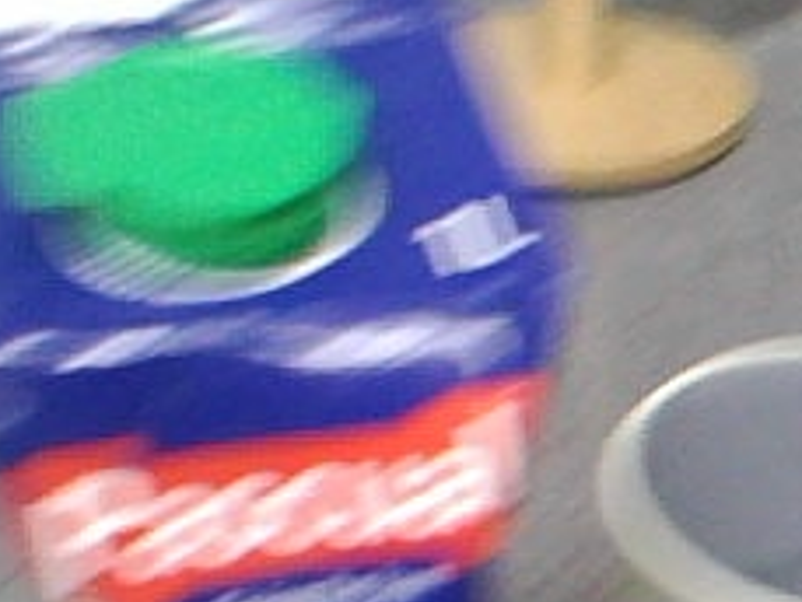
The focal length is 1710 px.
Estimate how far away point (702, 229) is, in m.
0.548
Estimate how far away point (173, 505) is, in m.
0.180
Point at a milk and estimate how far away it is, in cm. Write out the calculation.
Position in the image: (250, 435)
Edges: (3, 515), (562, 300)
Size in the image = √((562 - 3)² + (515 - 300)²) = 599 px
Physical size ≈ 6.2 cm
Distance from the camera = focal length × physical size / size in the image = 1710 × 6.2 / 599 = 17.7 cm
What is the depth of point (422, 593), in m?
0.189
